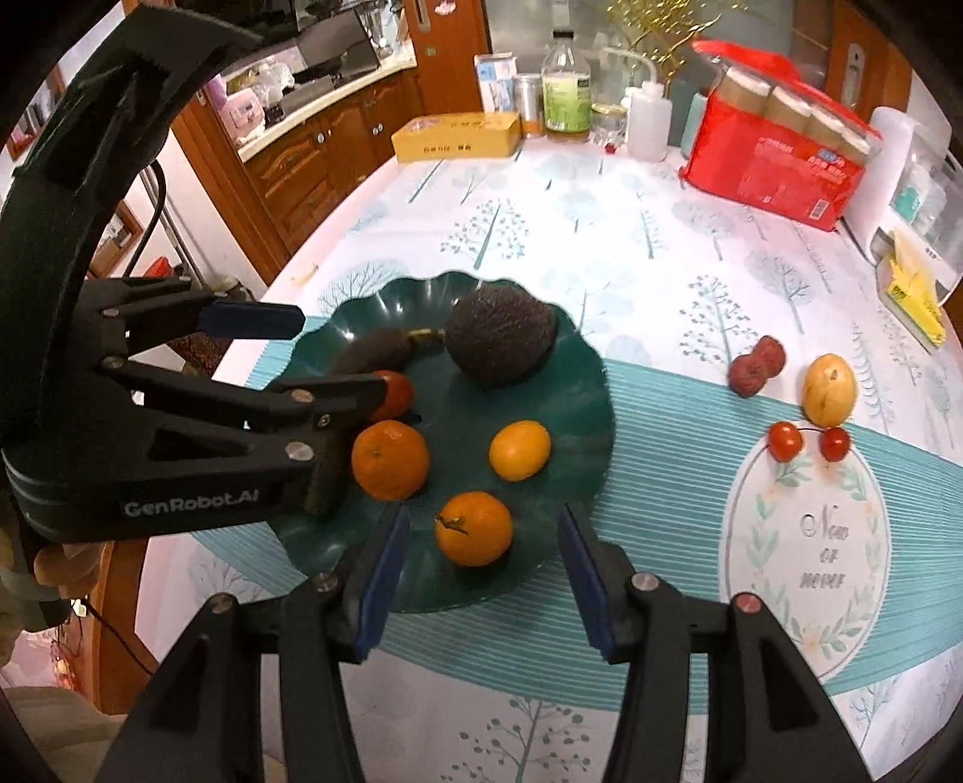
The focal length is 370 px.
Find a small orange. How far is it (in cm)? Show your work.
Pixel: (519, 450)
Edge pixels: (491, 465), (549, 436)
Size in the image = √((549 − 491)² + (465 − 436)²) = 65 px
True size ≈ 3.6 cm
Depth = focal length × true size ÷ size in the image = 370 × 3.6 ÷ 65 = 20.5 cm
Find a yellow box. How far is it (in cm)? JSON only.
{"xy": [476, 134], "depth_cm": 40.4}
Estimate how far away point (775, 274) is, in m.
0.283
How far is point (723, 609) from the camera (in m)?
0.067
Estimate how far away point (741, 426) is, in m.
0.217
